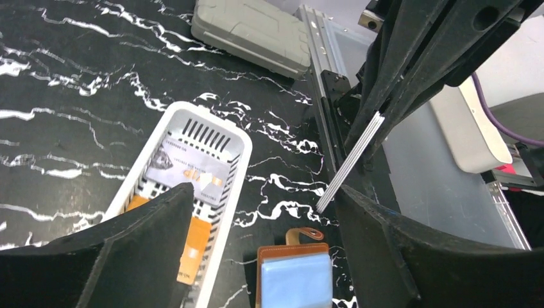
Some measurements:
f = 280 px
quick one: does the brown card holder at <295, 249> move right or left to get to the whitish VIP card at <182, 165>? left
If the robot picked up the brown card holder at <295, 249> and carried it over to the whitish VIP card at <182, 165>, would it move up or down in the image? up
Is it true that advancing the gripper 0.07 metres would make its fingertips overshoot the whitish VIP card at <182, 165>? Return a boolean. false
